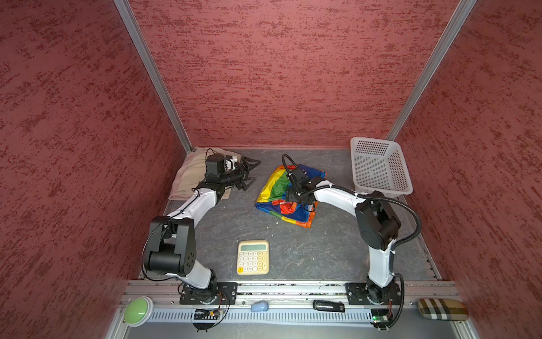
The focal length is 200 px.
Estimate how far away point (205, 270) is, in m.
0.636
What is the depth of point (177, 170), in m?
1.099
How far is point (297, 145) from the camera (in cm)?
127.2
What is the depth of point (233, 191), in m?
1.047
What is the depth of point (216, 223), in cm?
94.0
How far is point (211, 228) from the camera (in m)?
0.916
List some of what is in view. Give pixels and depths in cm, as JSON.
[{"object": "yellow calculator", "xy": [253, 256], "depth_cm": 82.2}]
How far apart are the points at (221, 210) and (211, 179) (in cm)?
31.6
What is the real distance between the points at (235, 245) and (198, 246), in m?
0.160
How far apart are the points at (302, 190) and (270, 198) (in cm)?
27.4
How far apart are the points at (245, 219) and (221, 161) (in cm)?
35.9
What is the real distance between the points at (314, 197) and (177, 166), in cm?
80.2
